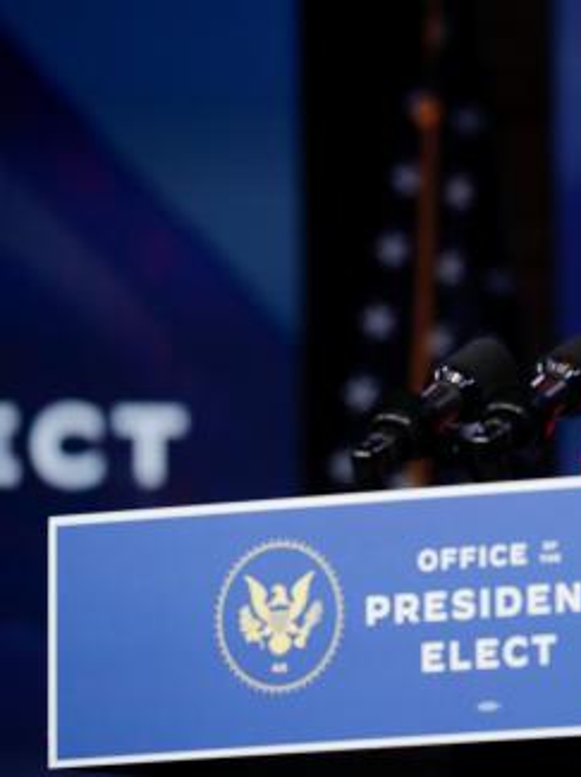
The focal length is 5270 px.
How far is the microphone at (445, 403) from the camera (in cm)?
459.4
